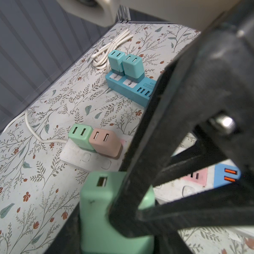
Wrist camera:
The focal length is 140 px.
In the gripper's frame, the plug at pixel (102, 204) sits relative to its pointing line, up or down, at 2 centimetres up.
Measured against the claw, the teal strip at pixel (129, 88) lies right.
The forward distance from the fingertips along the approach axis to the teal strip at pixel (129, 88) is 26 centimetres.
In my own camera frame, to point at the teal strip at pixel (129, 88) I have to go up.
